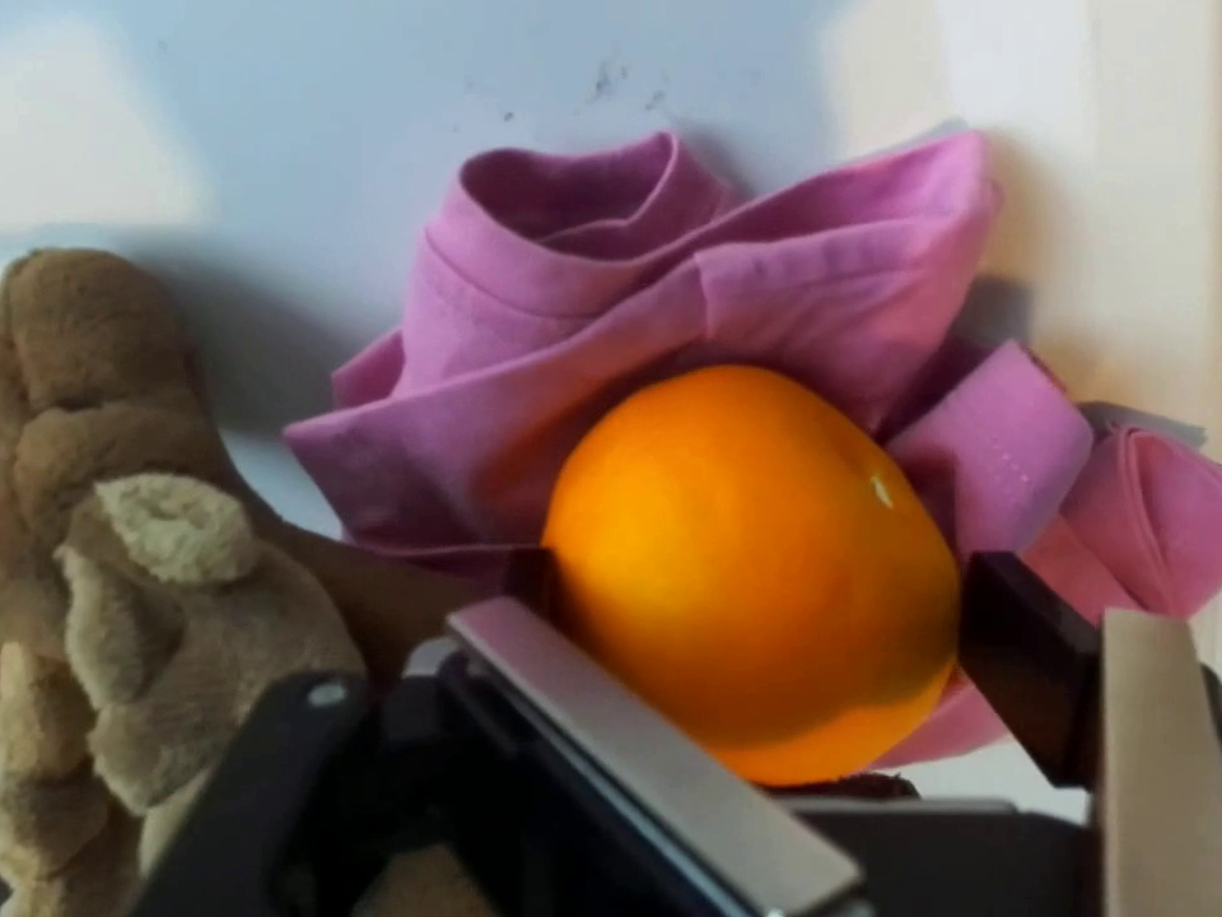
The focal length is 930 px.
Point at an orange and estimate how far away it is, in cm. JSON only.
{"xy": [745, 562], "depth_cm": 13.9}
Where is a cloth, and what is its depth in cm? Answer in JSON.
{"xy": [586, 293], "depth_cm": 14.9}
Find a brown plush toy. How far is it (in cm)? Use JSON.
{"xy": [191, 611], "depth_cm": 14.1}
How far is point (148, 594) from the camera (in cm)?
14.1
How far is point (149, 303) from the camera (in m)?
0.175
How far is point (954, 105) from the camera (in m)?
0.158
